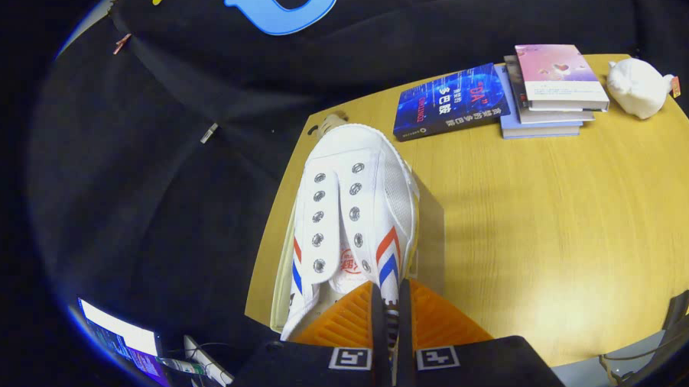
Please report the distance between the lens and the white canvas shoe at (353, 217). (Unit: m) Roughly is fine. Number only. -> 0.15
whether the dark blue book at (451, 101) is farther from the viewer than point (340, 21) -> no
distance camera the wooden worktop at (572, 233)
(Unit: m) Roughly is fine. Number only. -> 0.26
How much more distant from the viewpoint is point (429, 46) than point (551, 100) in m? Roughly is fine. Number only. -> 0.30
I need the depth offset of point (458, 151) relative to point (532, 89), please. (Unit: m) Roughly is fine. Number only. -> 0.15
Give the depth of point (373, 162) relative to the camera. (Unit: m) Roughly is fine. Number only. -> 0.16
